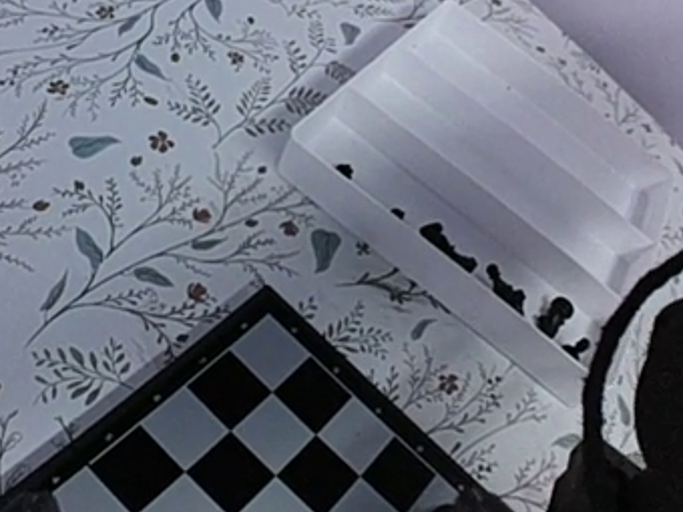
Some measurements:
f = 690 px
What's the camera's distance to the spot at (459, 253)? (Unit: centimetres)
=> about 44.9 centimetres
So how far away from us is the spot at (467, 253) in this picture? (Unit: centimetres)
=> about 46.7 centimetres
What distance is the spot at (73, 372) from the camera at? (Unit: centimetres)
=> about 32.7 centimetres
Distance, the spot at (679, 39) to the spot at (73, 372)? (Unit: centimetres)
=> about 68.1 centimetres
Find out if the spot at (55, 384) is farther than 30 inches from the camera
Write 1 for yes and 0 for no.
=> 0
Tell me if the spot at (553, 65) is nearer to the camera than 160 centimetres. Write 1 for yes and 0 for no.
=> 1
